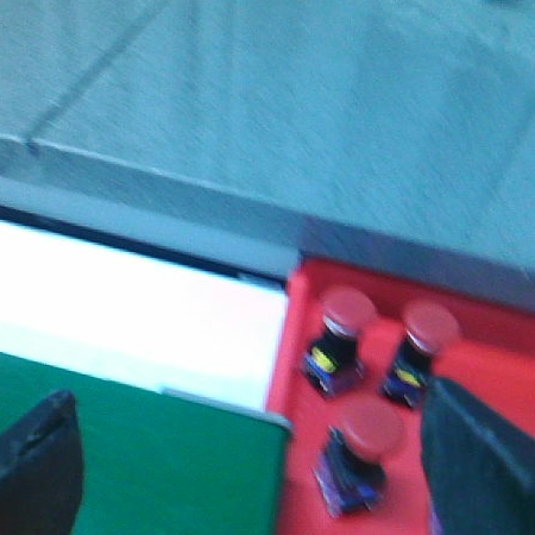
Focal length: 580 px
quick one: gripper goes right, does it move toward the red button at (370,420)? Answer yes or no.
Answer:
Yes.
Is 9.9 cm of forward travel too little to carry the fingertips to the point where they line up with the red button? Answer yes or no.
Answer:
Yes.
